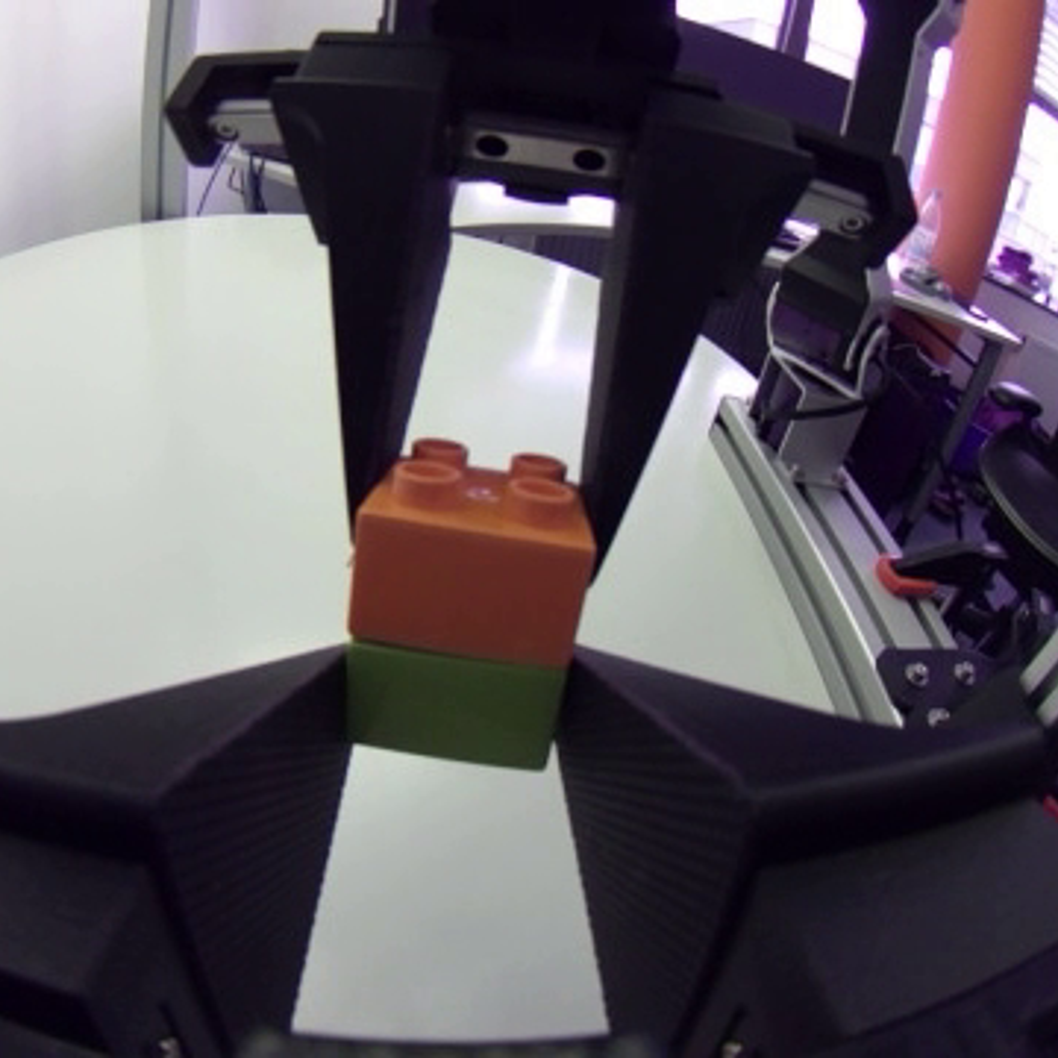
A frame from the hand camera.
Estimate the orange brick at pixel (474, 545)'s real width, not how big it looks in the image.
0.031 meters
What's the z-distance of the orange brick at pixel (474, 545) from the camera?
0.086 meters
What depth does the camera see the green brick at pixel (451, 706) at?
0.094 meters
